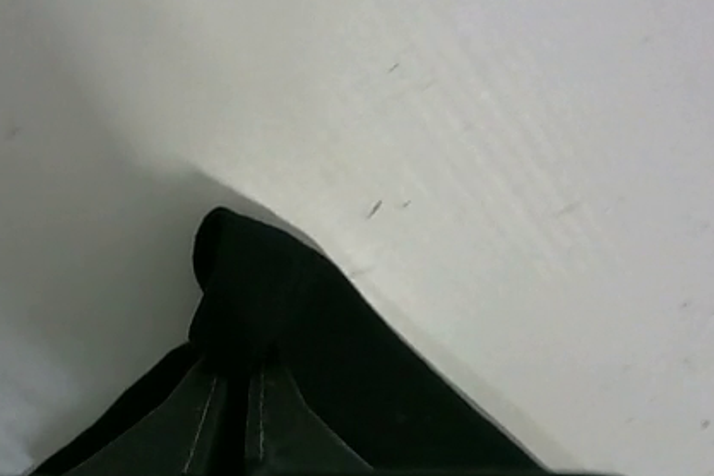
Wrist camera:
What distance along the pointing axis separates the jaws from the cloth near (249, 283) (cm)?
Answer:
About 1.1 cm
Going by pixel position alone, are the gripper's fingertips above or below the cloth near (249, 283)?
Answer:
Below
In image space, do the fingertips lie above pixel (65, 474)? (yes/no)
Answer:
Yes
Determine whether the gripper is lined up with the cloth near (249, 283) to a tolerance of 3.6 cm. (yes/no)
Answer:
Yes
